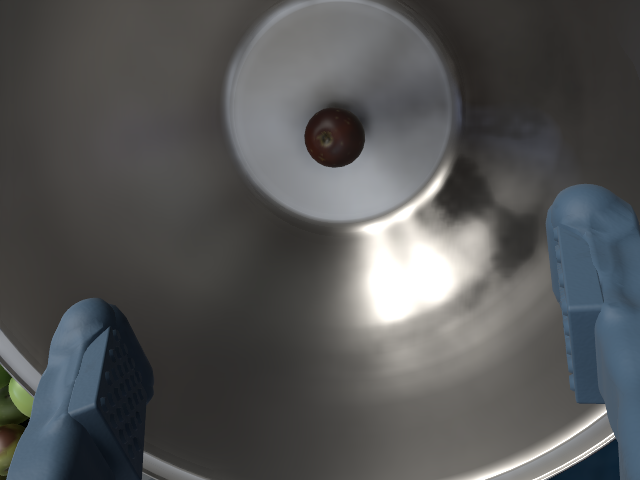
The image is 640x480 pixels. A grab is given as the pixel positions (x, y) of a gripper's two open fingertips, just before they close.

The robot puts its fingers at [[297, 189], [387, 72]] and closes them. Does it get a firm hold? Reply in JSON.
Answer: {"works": true}

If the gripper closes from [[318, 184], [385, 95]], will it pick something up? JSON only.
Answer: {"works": true}

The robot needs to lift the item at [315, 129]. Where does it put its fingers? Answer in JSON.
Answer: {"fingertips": [[292, 105], [382, 158]]}

